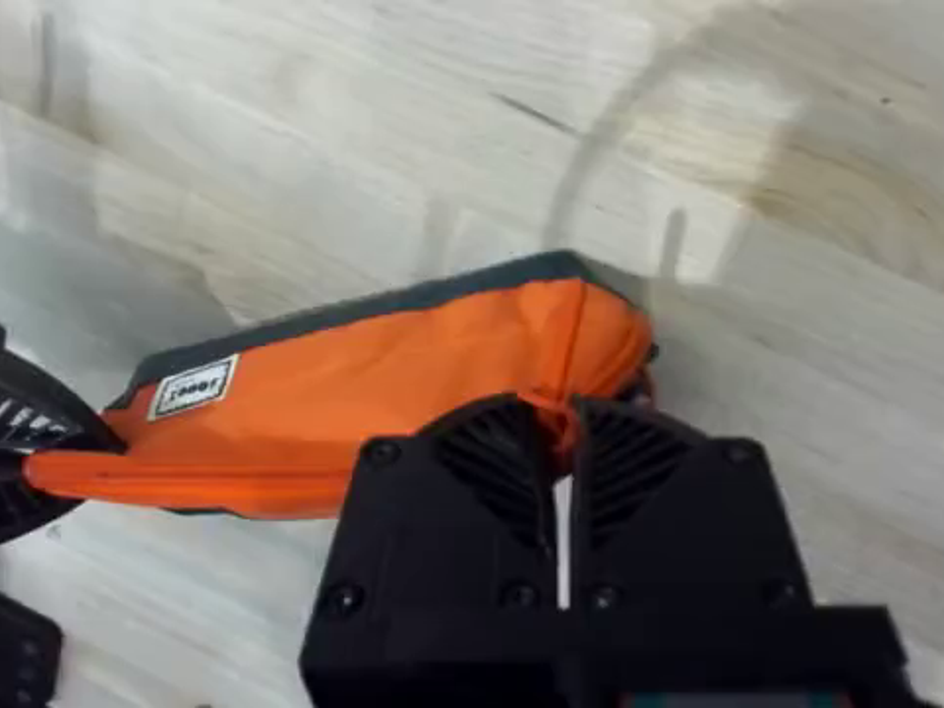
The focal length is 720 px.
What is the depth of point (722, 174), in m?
0.27
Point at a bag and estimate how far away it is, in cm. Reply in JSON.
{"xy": [374, 384], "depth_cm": 25.2}
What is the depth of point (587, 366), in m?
0.21
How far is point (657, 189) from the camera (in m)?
0.28
